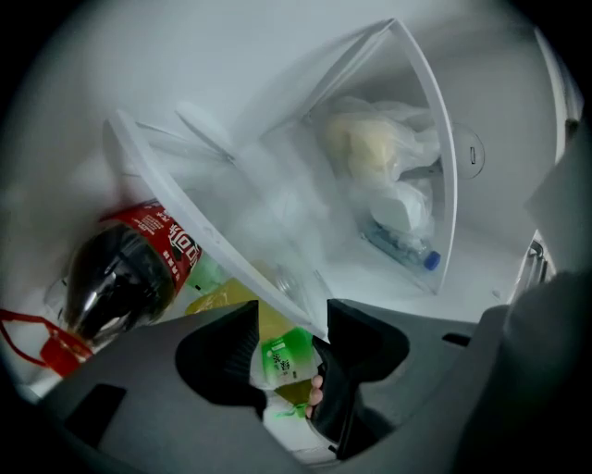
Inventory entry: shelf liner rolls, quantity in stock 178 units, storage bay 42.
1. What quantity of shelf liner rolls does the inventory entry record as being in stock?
The entry records 178 units in stock.
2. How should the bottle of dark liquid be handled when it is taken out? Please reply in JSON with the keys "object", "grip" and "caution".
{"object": "bottle of dark liquid", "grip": "hold firmly around the body", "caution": "lift slowly and avoid shaking it"}
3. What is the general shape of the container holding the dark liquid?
A rounded, roughly cylindrical bottle.
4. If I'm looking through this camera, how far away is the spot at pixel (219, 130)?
The distance from the camera to the spot at pixel (219, 130) is 0.13 m.
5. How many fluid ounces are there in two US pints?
There are 32 US fluid ounces in two US pints.
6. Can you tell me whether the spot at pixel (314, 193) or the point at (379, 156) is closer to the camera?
Of the spot at pixel (314, 193) and the point at (379, 156), the one in front from the camera's view is the point at (379, 156).
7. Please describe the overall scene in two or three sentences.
A dark gripper reaches into a white interior that resembles a refrigerator, with translucent bins or shelves along its side. Several items are stored there, including a large bottle of dark liquid, a smaller item with a bright green label, and some contents wrapped in clear plastic. The corners of the view are darkened, as though seen through a round lens.
